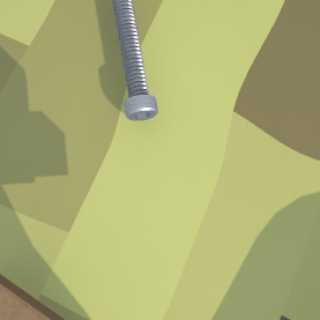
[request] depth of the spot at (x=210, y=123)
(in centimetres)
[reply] That's 16.4cm.
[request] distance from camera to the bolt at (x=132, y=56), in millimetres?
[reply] 162mm or so.
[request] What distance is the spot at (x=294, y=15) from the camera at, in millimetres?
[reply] The spot at (x=294, y=15) sits about 174mm away.
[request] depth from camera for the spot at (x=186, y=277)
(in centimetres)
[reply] I'd say 15.2cm.
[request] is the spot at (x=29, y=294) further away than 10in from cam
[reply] no
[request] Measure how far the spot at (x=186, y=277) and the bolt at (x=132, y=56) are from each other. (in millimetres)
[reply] Roughly 64mm in a straight line.
